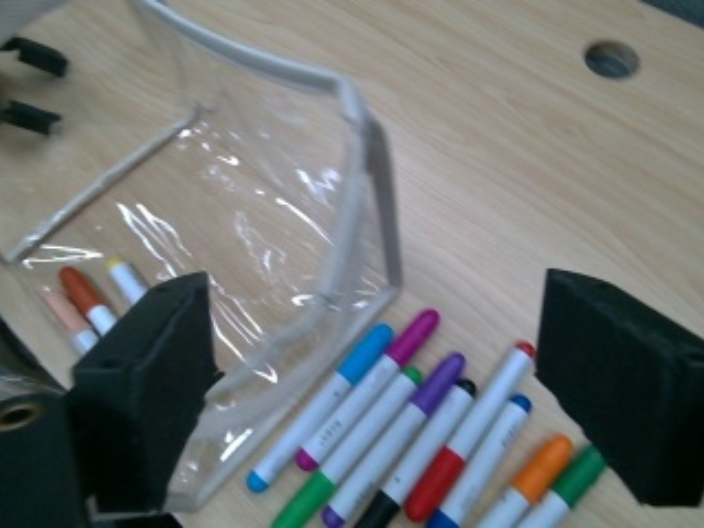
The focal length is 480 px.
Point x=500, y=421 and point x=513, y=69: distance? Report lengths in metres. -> roughly 0.316 m
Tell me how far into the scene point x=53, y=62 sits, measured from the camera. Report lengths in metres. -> roughly 0.431 m
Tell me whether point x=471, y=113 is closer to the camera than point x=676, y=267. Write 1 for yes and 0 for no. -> 0
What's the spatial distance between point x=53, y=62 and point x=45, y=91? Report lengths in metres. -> roughly 0.028 m
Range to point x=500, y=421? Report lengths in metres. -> roughly 0.306 m
